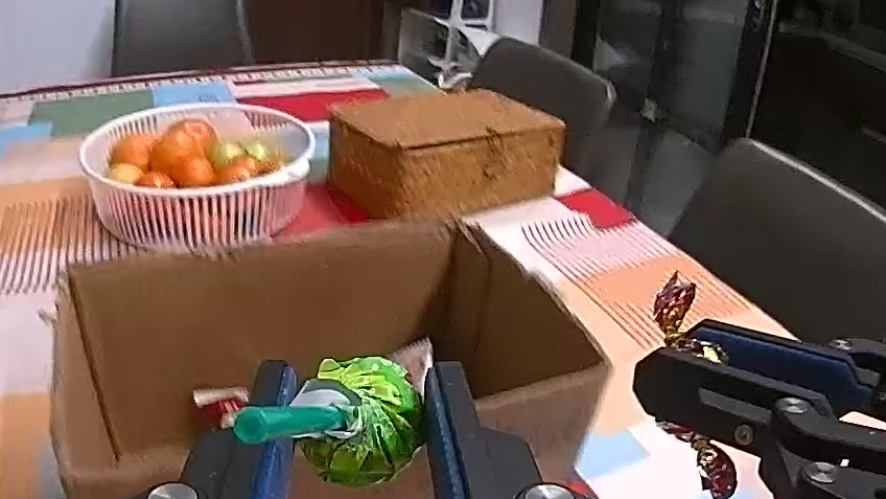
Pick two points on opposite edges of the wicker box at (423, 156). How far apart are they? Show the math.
Actual size ≈ 27.5 cm
Edges: (330, 165), (561, 145)
Size in pixels = √((561 − 330)² + (165 − 145)²) = 232 px
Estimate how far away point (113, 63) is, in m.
1.616
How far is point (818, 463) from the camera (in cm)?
9.5
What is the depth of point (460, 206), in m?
0.698
